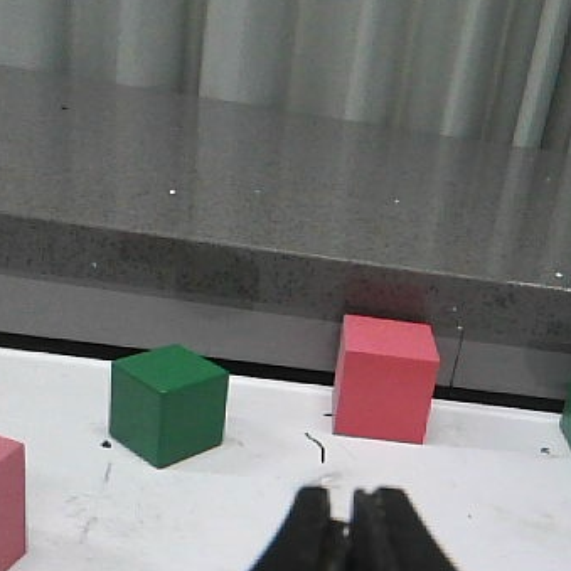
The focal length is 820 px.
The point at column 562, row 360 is 4.2 centimeters above the table.
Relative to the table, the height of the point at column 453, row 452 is 0.0 centimeters.
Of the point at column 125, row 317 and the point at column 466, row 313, the point at column 466, row 313 is higher.
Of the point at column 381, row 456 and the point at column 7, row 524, the point at column 381, row 456 is lower.
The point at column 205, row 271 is 7.2 centimeters above the table.
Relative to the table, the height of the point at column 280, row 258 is 8.9 centimeters.
